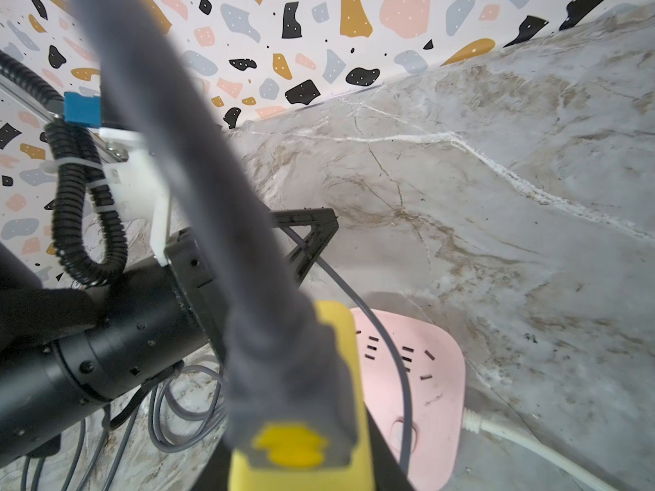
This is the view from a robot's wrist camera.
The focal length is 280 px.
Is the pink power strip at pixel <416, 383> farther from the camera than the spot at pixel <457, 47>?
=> No.
